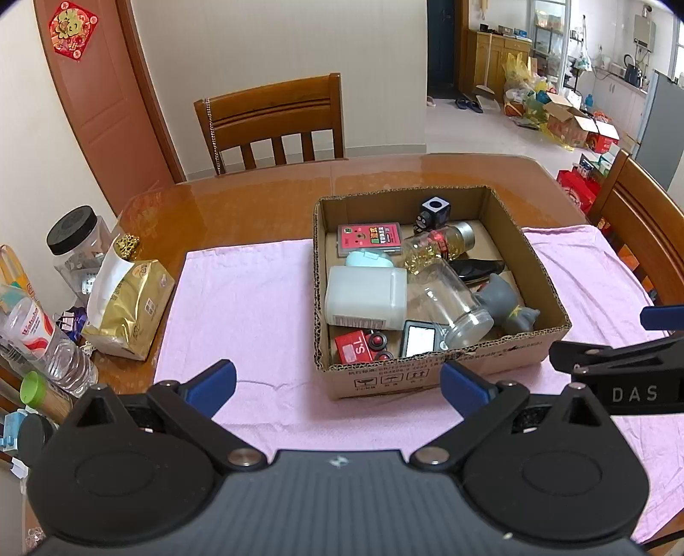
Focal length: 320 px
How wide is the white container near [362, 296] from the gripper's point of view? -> Roughly 8.1 cm.
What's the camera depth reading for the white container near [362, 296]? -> Roughly 32.0 cm.
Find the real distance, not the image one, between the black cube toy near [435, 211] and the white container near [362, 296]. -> Roughly 16.4 cm.
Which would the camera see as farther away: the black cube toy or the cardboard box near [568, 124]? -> The cardboard box.
